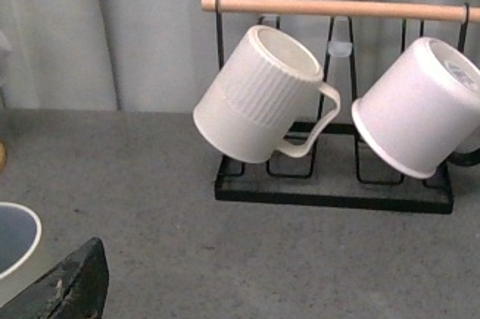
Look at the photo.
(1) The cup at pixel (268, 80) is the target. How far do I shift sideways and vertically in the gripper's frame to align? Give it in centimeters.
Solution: Left: 2.5 cm, down: 13.7 cm.
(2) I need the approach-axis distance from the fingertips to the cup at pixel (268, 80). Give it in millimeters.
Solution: 351 mm.
